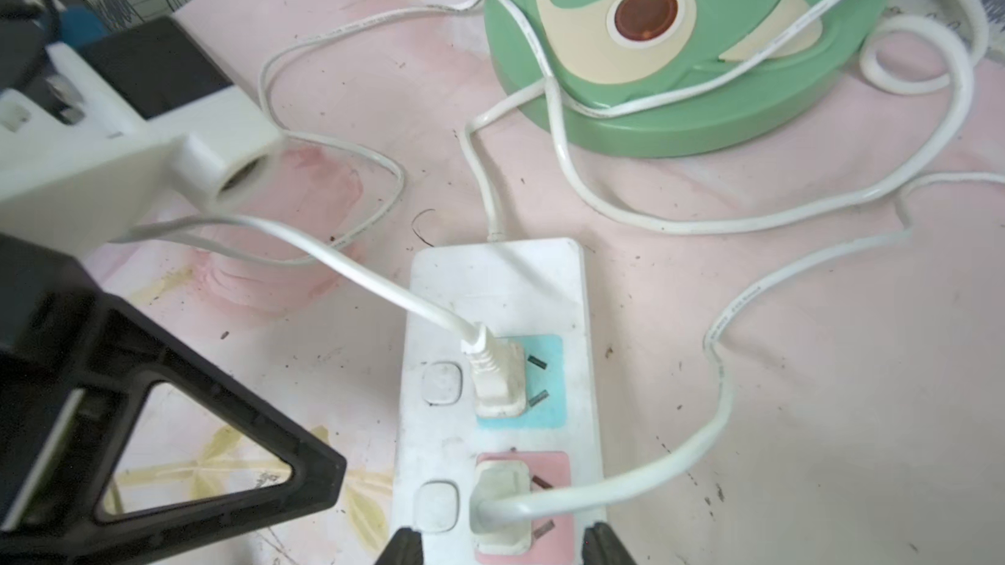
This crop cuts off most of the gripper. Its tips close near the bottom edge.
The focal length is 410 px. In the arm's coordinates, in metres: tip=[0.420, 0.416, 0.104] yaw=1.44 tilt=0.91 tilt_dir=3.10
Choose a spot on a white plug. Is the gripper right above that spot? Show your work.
White plug: at (497, 357)
Going straight down, the gripper lands at: (512, 542)
Error right in the picture ≈ -0.003 m
Error up in the picture ≈ 0.051 m
Picture right, in the arm's axes = (cos(yaw), sin(yaw)) = (cos(1.44), sin(1.44)) = (0.130, 0.991)
Picture up, in the arm's axes = (-sin(yaw), cos(yaw)) = (-0.991, 0.130)
Move = error right · picture right + error up · picture up = -0.003 · (0.130, 0.991) + 0.051 · (-0.991, 0.130) = (-0.051, 0.004) m
New position = tip + move = (0.420, 0.416) + (-0.051, 0.004) = (0.369, 0.420) m
Distance to move = √((-0.051)² + 0.004²) = 0.051 m
Lined up (within 0.02 m)? 0.051 ≥ 0.02, so no
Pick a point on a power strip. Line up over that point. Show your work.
Power strip: at (513, 286)
Going straight down, the gripper lands at: (512, 542)
Error right in the picture ≈ 0.000 m
Error up in the picture ≈ 0.092 m
Picture right, in the arm's axes = (cos(yaw), sin(yaw)) = (cos(1.44), sin(1.44)) = (0.130, 0.991)
Picture up, in the arm's axes = (-sin(yaw), cos(yaw)) = (-0.991, 0.130)
Move = error right · picture right + error up · picture up = 0.000 · (0.130, 0.991) + 0.092 · (-0.991, 0.130) = (-0.091, 0.012) m
New position = tip + move = (0.420, 0.416) + (-0.091, 0.012) = (0.329, 0.428) m
Distance to move = √((-0.091)² + 0.012²) = 0.092 m
Already lined up (within 0.02 m)? 0.092 ≥ 0.02, so no
